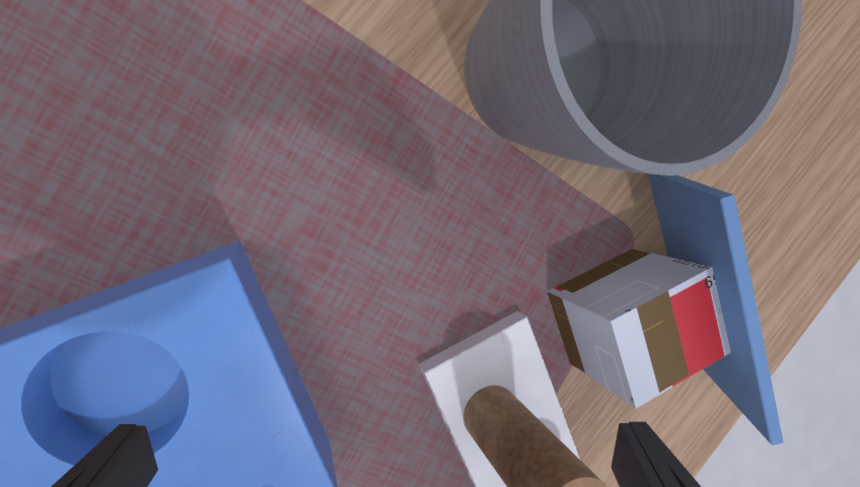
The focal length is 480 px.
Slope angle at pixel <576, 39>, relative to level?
0 deg
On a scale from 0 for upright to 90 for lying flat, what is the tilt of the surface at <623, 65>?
10 deg
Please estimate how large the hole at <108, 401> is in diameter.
0.04 meters
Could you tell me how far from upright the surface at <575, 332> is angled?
0 deg
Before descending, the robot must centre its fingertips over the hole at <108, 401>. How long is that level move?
0.07 meters
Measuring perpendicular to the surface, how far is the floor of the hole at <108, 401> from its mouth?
0.02 meters
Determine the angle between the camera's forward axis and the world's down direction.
19 deg
